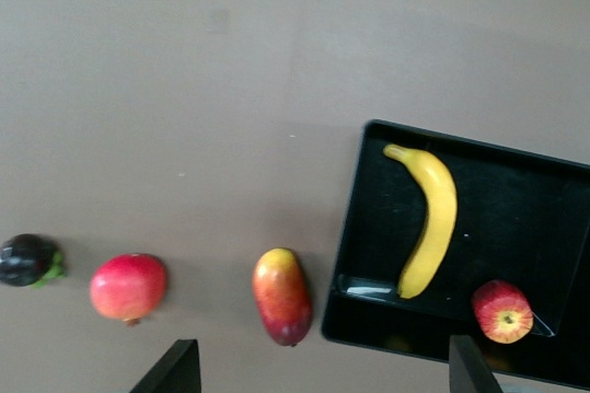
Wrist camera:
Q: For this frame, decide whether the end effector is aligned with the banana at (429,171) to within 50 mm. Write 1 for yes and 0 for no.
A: 0
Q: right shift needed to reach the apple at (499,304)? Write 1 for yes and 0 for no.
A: 1
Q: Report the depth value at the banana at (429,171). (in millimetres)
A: 494 mm
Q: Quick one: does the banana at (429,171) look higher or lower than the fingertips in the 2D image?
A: higher
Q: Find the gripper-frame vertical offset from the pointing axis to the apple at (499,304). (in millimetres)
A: 105 mm down
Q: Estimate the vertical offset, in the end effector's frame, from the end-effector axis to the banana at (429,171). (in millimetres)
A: 51 mm up
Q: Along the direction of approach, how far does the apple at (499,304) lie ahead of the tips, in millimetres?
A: 322 mm
